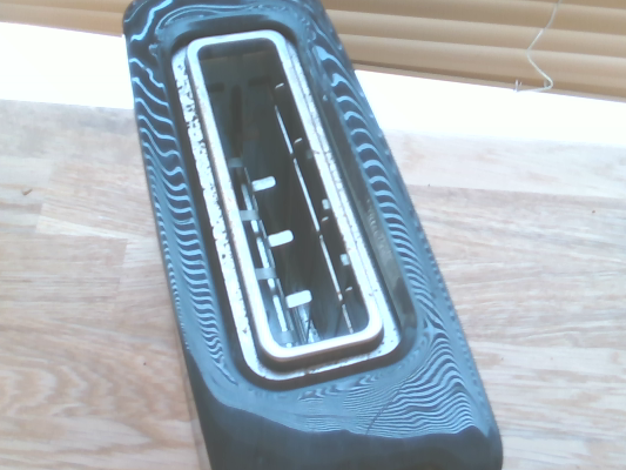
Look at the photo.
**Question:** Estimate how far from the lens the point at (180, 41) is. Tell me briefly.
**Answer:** The camera is separated from the point at (180, 41) by 26.5 cm.

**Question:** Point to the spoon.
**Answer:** I can't tell, because I don't see any spoon.

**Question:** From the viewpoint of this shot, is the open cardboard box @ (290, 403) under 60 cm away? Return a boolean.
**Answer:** I can't tell, because I don't see any open cardboard box.

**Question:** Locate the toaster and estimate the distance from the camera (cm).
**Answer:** (300, 267), 27.6 cm

